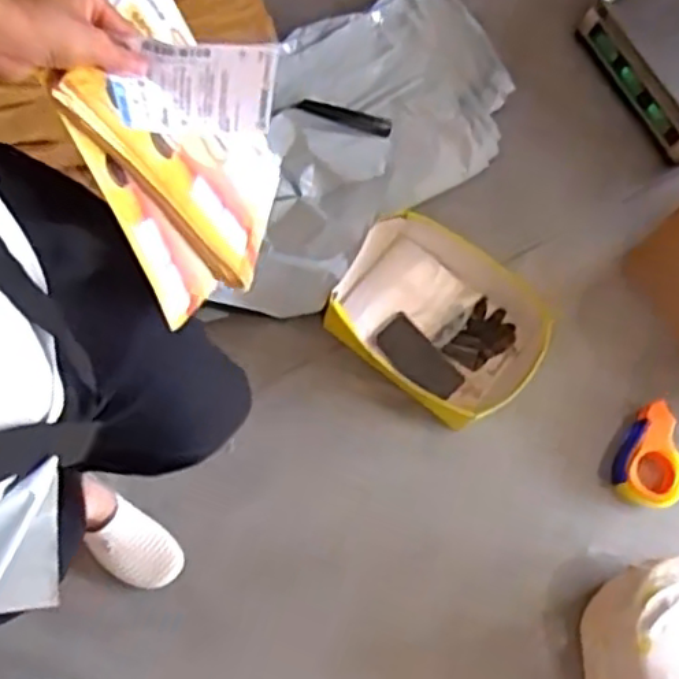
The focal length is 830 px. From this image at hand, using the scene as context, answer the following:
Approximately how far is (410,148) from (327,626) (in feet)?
2.614

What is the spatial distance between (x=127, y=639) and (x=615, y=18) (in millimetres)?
1301

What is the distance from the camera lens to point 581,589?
128.9cm

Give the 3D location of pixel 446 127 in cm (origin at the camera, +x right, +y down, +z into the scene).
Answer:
(18.6, -36.6, 143.2)

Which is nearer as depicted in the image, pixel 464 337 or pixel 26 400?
pixel 26 400

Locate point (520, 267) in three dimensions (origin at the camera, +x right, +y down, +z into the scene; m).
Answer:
(0.318, -0.126, 1.463)

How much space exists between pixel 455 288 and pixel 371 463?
32.4 centimetres

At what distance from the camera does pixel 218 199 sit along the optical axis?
67.7 cm

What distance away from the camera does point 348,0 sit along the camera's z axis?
1.559m

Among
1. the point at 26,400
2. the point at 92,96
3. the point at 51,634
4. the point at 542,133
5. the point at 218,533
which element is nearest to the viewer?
the point at 26,400

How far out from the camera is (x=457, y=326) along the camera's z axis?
1377 millimetres

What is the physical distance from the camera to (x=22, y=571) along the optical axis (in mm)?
593

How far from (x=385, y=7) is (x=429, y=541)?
0.947 m

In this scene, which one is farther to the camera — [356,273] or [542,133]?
[542,133]

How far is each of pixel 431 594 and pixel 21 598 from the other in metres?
0.829

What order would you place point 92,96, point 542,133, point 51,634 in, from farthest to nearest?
point 542,133
point 51,634
point 92,96

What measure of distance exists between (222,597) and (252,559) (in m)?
0.075

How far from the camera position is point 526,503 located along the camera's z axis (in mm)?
1348

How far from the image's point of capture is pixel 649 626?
110.7 centimetres

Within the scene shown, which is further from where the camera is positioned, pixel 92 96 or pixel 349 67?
pixel 349 67

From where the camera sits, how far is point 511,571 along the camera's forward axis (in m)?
1.311

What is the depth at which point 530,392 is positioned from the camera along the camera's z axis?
1422mm

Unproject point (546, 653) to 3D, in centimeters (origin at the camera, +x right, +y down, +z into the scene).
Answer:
(31.1, 47.2, 126.6)
